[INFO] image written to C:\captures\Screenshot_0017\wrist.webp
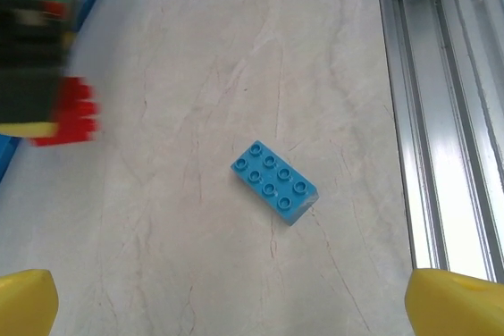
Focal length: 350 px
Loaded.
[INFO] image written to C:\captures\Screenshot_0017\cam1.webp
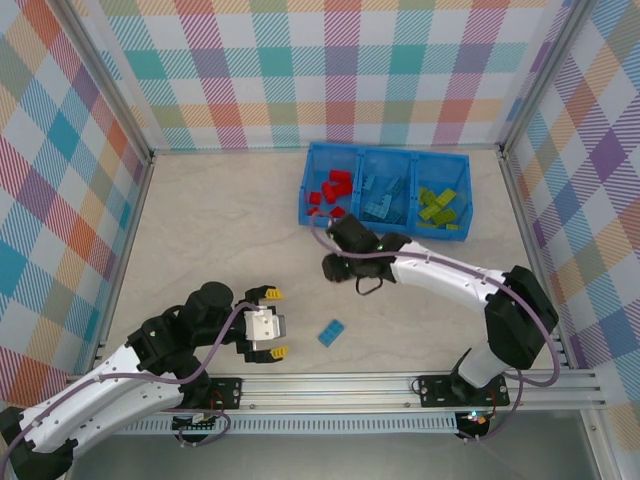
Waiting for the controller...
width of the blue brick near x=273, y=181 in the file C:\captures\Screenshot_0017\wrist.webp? About 3.2 centimeters.
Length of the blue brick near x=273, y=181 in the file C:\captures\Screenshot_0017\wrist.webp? About 6.6 centimeters.
